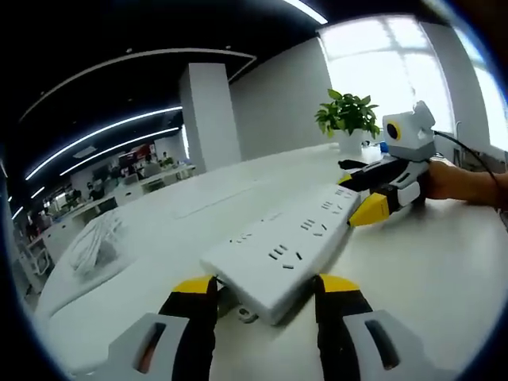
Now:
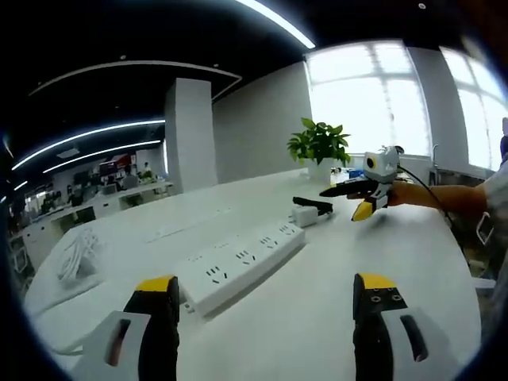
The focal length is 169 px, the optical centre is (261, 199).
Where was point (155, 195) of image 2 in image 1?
[178, 180]
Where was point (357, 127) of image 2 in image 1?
[381, 101]
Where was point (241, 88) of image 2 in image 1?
[257, 68]
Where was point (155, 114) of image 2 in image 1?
[171, 102]
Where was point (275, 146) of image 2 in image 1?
[297, 123]
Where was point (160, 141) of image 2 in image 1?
[179, 128]
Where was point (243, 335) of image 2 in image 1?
hidden
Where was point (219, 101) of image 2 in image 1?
[235, 82]
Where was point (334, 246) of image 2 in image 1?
hidden
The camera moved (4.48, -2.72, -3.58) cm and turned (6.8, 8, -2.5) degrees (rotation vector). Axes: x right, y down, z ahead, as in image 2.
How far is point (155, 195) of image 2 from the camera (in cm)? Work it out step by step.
In image 1: (178, 180)
Lens distortion: too large to triangulate
Depth ≈ 349.1 cm
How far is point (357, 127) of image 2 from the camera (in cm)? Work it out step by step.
In image 1: (381, 101)
Lens distortion: too large to triangulate
Depth ≈ 178.3 cm
